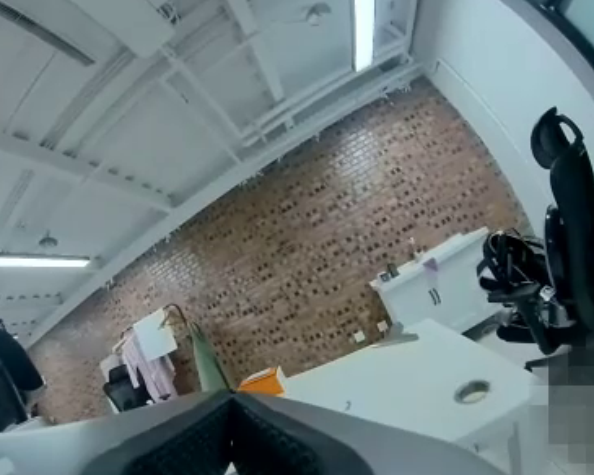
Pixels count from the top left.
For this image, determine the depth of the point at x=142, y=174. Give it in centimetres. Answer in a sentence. Measured from the camera, the point at x=142, y=174 is 227.5 centimetres away.
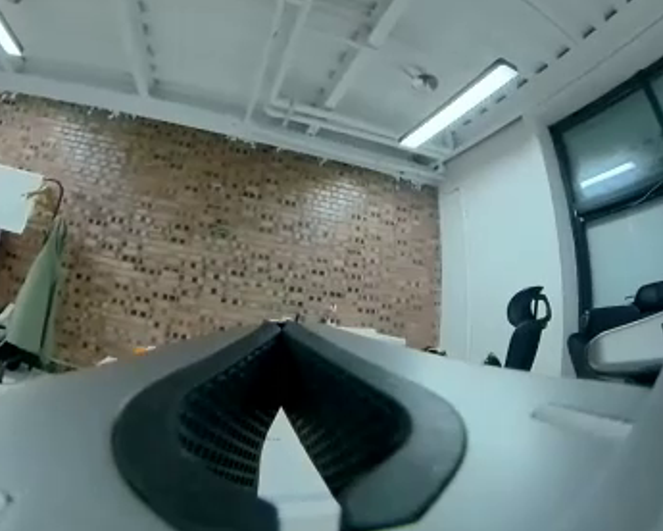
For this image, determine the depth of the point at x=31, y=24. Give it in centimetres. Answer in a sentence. Measured from the camera, the point at x=31, y=24 is 108.6 centimetres away.
